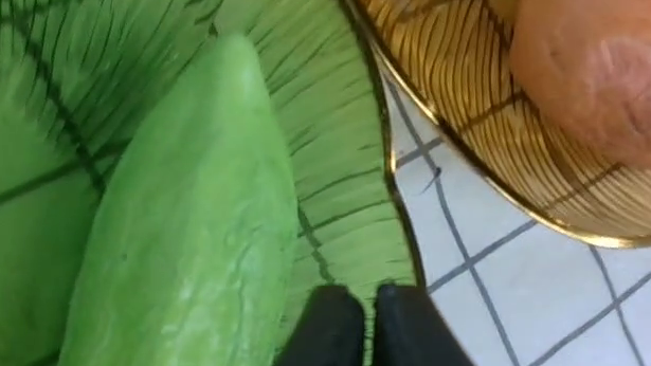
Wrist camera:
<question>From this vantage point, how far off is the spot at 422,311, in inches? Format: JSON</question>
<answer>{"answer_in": 4.2}</answer>
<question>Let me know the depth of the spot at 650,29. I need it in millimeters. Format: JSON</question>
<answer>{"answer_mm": 268}</answer>
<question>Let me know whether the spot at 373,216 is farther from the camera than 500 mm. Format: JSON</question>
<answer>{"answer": false}</answer>
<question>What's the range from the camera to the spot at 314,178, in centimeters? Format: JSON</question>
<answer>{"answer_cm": 25.7}</answer>
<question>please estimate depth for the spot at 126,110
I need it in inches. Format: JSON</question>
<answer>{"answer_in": 9.8}</answer>
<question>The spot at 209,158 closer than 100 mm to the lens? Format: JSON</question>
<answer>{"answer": false}</answer>
